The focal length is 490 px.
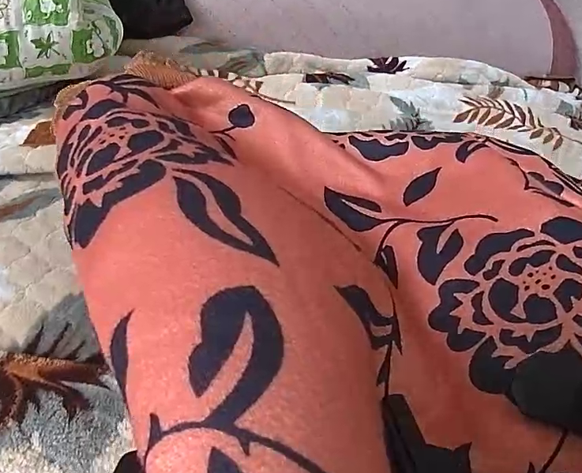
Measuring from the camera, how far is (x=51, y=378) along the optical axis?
0.737 feet

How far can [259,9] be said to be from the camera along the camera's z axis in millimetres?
568

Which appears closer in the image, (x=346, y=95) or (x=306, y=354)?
(x=306, y=354)

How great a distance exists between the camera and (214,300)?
0.097 metres

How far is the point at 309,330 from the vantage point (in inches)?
3.77

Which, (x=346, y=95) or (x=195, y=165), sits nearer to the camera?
(x=195, y=165)

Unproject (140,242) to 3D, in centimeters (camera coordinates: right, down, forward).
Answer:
(-3.6, 0.1, 11.1)

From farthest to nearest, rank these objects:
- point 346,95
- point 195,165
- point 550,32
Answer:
1. point 550,32
2. point 346,95
3. point 195,165

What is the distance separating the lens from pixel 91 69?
442 millimetres

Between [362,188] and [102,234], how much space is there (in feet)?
0.355

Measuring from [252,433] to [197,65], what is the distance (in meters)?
0.542

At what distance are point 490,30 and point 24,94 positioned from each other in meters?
0.661

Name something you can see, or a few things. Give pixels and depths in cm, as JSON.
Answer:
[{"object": "orange cloth", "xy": [287, 341], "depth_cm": 9.2}]

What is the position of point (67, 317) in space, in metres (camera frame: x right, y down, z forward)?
(-0.132, 0.046, 0.262)

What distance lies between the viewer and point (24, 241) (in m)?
0.303

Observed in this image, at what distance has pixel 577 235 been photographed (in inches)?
5.88

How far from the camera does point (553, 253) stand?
0.148 metres

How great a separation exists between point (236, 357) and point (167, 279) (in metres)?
0.025
